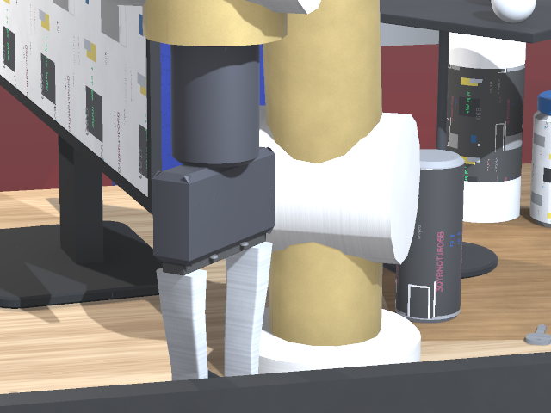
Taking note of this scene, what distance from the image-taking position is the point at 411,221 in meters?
1.50

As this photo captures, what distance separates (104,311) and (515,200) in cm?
47.9

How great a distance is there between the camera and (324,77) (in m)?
1.41

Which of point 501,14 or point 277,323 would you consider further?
point 501,14

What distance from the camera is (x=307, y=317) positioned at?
147.1 centimetres

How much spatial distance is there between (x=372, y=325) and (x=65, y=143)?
1.318 feet

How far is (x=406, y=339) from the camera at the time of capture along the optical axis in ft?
4.89

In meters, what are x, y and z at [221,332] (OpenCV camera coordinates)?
(-0.043, 0.100, 1.616)

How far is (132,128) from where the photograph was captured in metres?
1.52

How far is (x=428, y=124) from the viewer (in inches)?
209.30

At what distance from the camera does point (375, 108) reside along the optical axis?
56.70 inches

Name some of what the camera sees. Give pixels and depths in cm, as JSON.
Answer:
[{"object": "key", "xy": [539, 336], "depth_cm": 159.7}]

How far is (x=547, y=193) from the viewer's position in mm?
1917

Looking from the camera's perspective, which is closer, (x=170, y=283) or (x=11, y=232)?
(x=170, y=283)

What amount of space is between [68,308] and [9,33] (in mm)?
344

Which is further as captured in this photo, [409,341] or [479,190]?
[479,190]

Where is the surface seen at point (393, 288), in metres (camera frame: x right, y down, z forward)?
(0.101, 0.070, 1.734)

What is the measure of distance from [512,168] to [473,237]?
0.299ft
